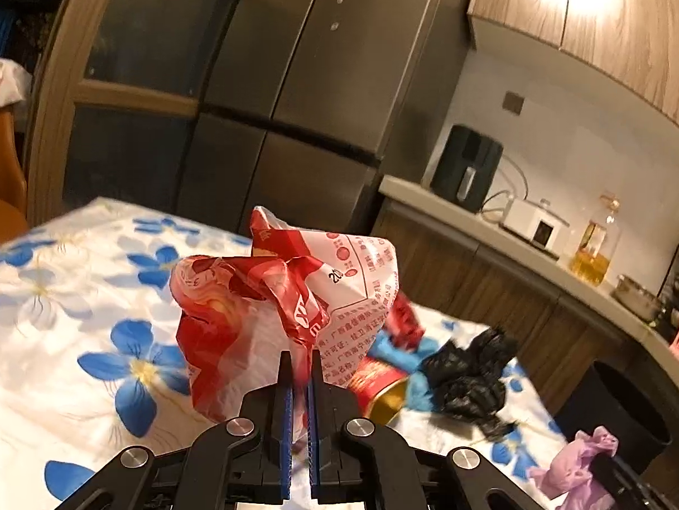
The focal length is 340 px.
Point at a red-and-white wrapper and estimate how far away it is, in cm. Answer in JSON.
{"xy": [306, 289], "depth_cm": 11.6}
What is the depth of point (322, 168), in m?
0.92
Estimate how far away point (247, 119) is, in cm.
102.1
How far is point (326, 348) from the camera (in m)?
0.12
